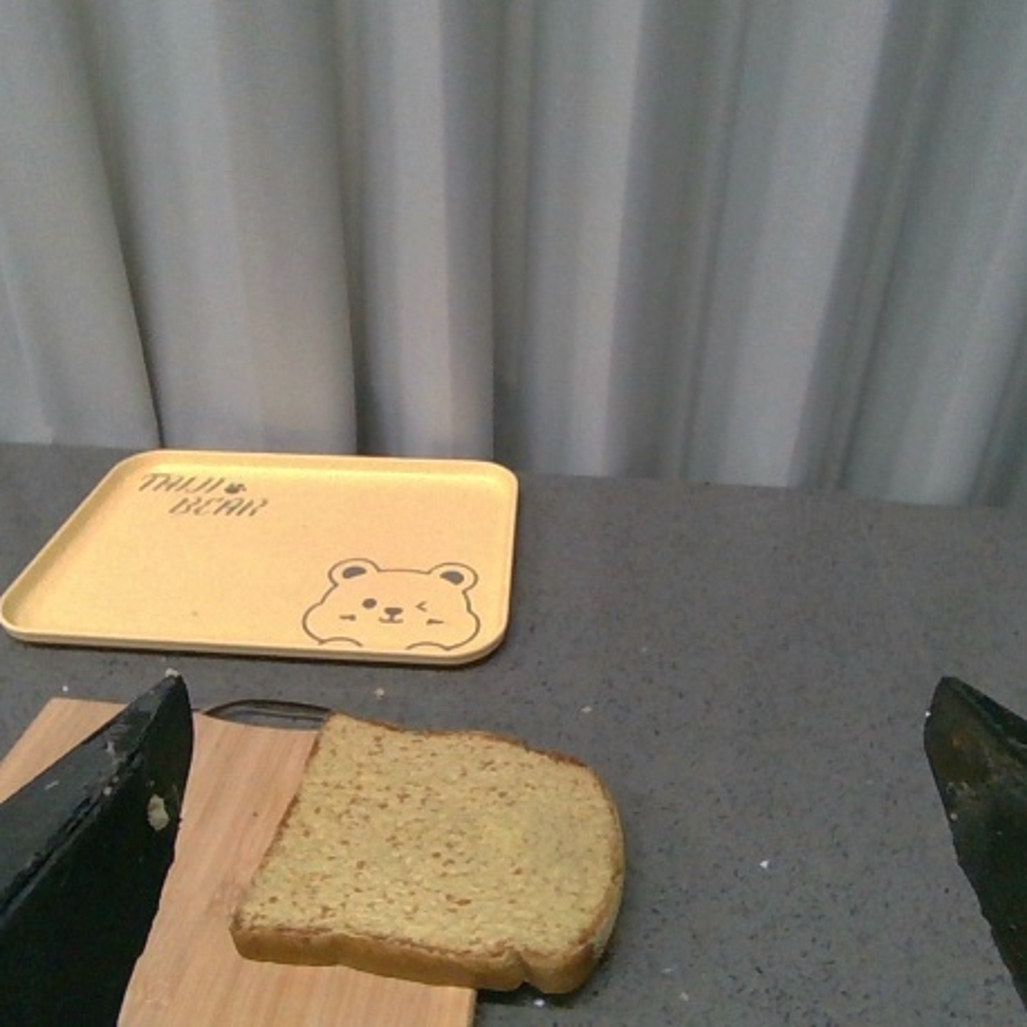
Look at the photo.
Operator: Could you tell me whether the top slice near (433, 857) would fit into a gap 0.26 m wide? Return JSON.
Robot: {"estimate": true}
